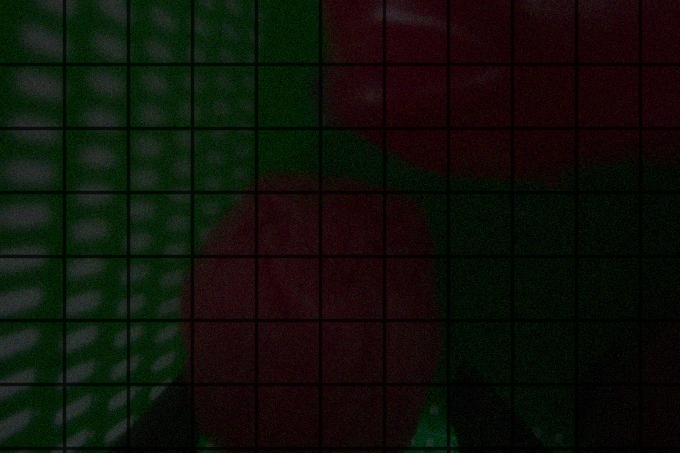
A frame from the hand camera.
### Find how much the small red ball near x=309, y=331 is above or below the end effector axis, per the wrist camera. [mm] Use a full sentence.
The gripper's vertical error to the small red ball near x=309, y=331, expressed in its own frame, is 33 mm up.

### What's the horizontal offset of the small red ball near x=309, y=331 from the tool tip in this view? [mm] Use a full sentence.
Relative to the jaws, the side-to-side position of the small red ball near x=309, y=331 is 3 mm to the left.

